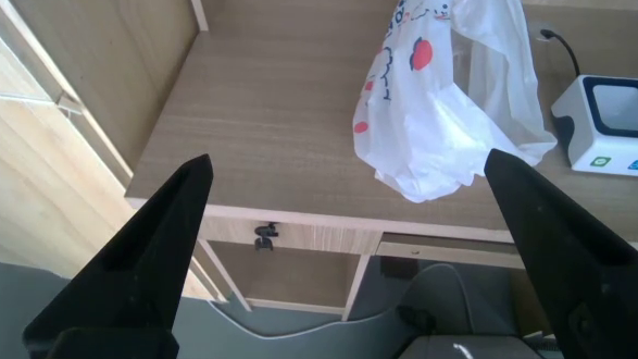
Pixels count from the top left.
Of the two, point x=359, y=353 and the bag @ x=443, y=97, the farther is point x=359, y=353.
In camera coordinates, point x=51, y=31 has a depth of 33.1 cm.
As for point x=248, y=42 and point x=298, y=327, the farther away is point x=298, y=327.
The z-distance from the camera to point x=489, y=307 is 107.1 cm.
From where the picture was taken, point x=496, y=12 is about 47.8 cm away.
In the real scene, the bag @ x=443, y=97 and point x=496, y=12 are separated by 26.5 cm, point to point.
From the viewpoint of this photo, point x=383, y=126 is 37.7 cm away.
